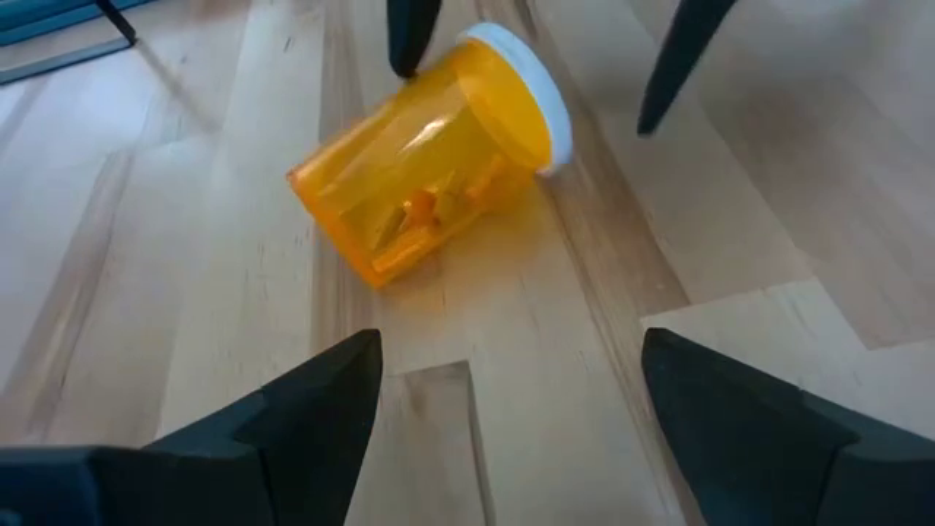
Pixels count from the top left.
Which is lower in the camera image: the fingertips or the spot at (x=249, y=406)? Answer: the spot at (x=249, y=406)
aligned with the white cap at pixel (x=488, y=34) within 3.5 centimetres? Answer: no
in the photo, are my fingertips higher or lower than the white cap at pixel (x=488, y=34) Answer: lower
